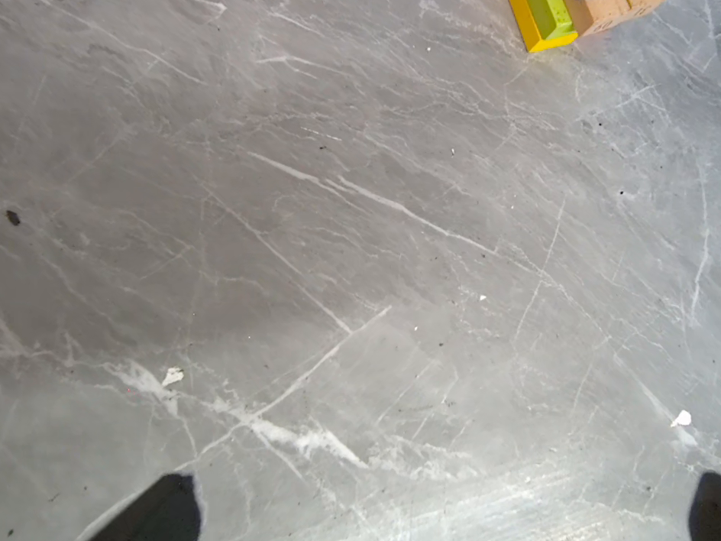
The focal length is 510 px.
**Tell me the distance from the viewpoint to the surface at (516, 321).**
roughly 250 mm

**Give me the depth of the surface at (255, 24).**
roughly 243 mm

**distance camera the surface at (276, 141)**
roughly 240 mm

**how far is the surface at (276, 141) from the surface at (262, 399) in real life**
roughly 104 mm

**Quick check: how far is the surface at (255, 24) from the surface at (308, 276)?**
roughly 114 mm

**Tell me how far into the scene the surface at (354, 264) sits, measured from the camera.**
roughly 240 mm

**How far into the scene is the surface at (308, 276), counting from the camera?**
roughly 237 mm

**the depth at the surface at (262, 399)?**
roughly 229 mm

